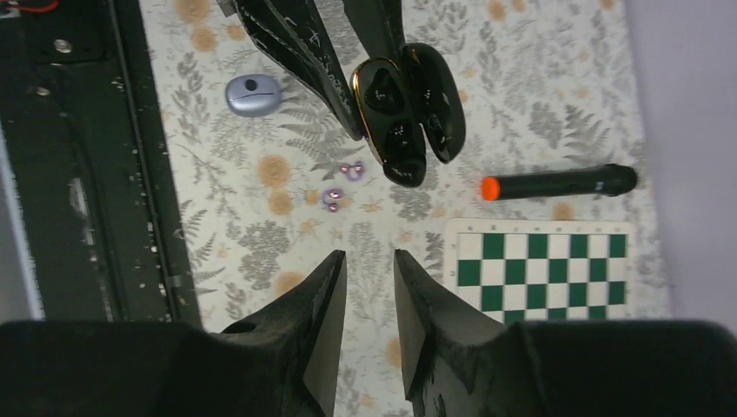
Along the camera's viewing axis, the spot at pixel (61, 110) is 406 mm out.
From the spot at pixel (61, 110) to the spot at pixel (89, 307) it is 218 mm.
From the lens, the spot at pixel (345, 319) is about 485 mm away.
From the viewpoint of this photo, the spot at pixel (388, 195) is 501 mm away.
